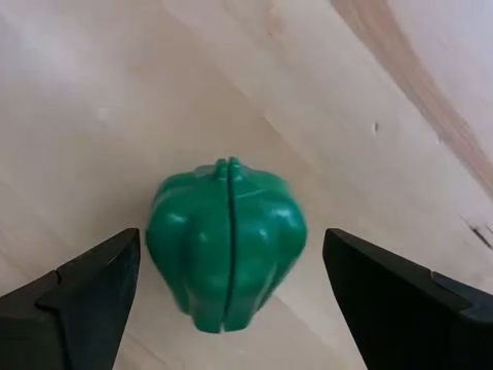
The estimated width of the dark green toy pepper is 4.6 centimeters.
